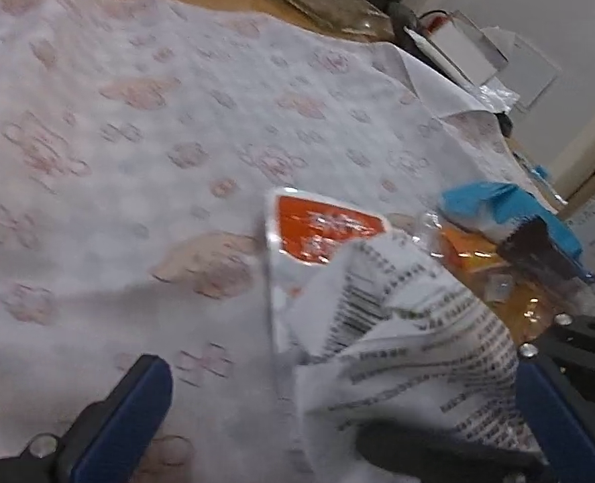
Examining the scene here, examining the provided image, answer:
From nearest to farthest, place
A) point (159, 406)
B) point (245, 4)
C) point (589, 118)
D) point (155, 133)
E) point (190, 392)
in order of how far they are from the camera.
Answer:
point (159, 406), point (190, 392), point (155, 133), point (245, 4), point (589, 118)

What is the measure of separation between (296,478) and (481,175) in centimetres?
28.2

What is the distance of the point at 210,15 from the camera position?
34.7cm

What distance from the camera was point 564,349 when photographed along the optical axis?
0.128 m

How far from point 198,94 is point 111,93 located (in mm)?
56

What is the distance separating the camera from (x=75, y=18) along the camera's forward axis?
20.9 centimetres

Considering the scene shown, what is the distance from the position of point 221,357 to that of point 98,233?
71 mm

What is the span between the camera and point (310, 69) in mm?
357

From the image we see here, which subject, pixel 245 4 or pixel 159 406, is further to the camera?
pixel 245 4

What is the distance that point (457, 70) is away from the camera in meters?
0.478

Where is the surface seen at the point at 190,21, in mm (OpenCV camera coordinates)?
(-99, -192, 318)

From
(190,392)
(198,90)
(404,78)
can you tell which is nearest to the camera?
(190,392)

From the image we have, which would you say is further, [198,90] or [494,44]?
[494,44]

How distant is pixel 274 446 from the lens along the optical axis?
127 mm

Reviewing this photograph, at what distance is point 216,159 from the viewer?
21.3 centimetres

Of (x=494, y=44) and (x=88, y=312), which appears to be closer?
(x=88, y=312)

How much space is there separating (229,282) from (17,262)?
0.084 meters

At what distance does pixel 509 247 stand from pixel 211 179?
0.517ft

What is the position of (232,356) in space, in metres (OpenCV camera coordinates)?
(-0.024, 0.041, 0.142)

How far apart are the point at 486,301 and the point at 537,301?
0.046m

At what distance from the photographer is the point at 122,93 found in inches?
8.55

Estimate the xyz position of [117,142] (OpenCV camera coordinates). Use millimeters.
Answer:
(-93, -49, 191)

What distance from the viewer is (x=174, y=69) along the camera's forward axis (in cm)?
25.1
